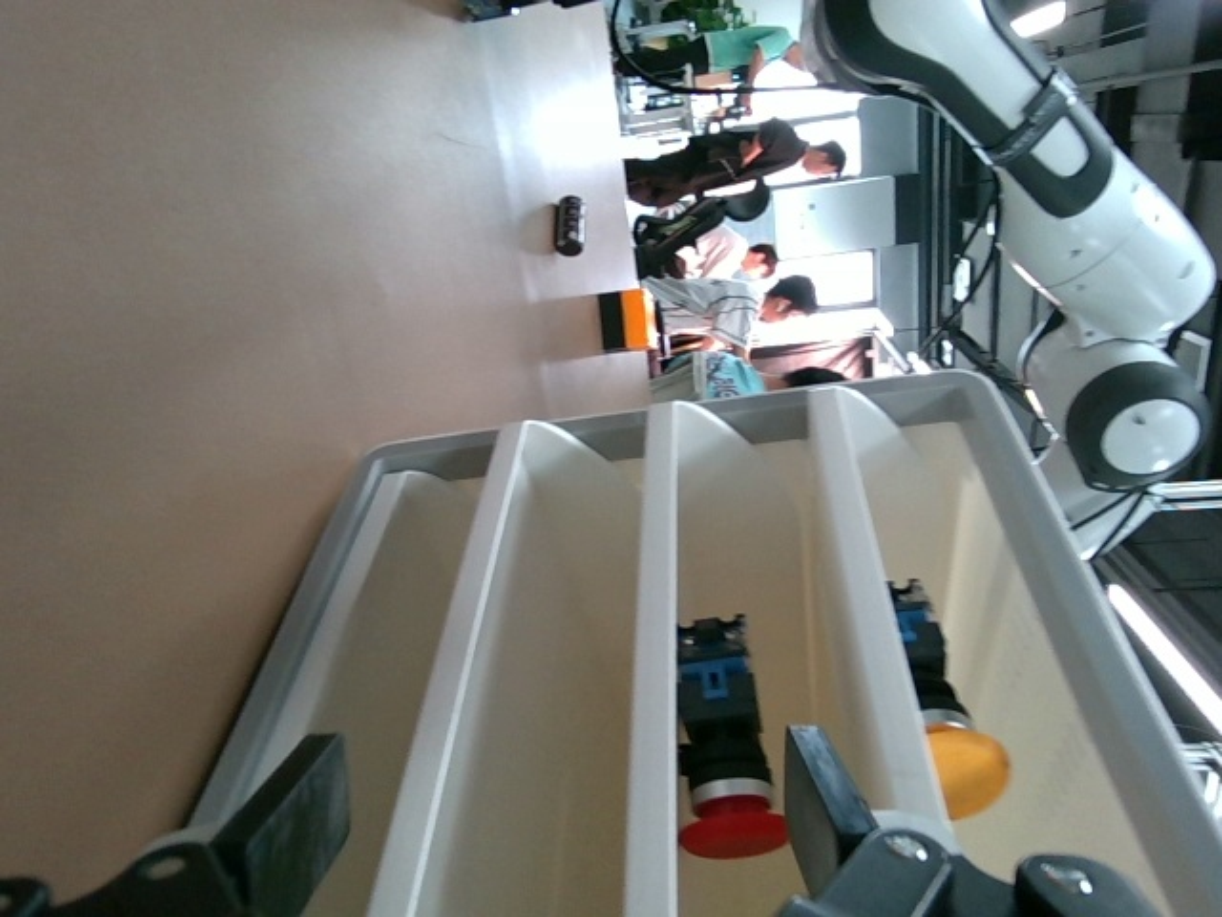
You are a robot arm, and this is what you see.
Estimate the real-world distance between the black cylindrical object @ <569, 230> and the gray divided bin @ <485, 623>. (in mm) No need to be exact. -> ~619 millimetres
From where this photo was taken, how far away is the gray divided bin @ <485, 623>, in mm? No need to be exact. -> ~261 millimetres
